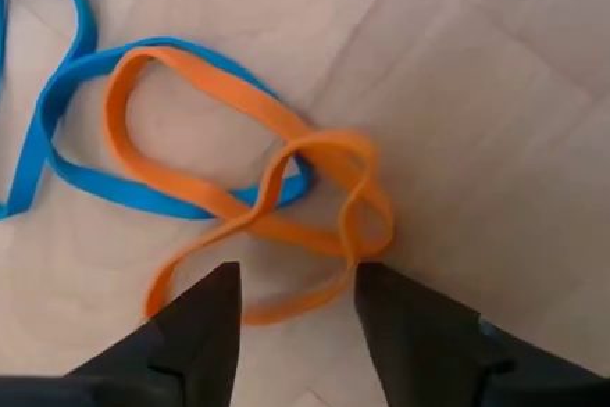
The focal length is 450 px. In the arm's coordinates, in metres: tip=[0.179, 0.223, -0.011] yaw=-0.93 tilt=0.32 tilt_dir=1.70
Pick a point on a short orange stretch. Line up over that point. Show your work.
Short orange stretch: at (339, 152)
Going straight down, the gripper lands at: (303, 289)
Offset right in the image ≈ 0.009 m
Offset up in the image ≈ 0.034 m
Image right, in the arm's axes = (cos(yaw), sin(yaw)) = (cos(-0.93), sin(-0.93)) = (0.598, -0.802)
Image up, in the arm's axes = (-sin(yaw), cos(yaw)) = (0.802, 0.598)
Move = offset right × image right + offset up × image up = 0.009 × (0.598, -0.802) + 0.034 × (0.802, 0.598) = (0.033, 0.013) m
New position = tip + move = (0.179, 0.223) + (0.033, 0.013) = (0.212, 0.236) m
Length of the move = √(0.033² + 0.013²) = 0.035 m
Lined up to begin with (within 0.02 m)? 0.035 ≥ 0.02, so no
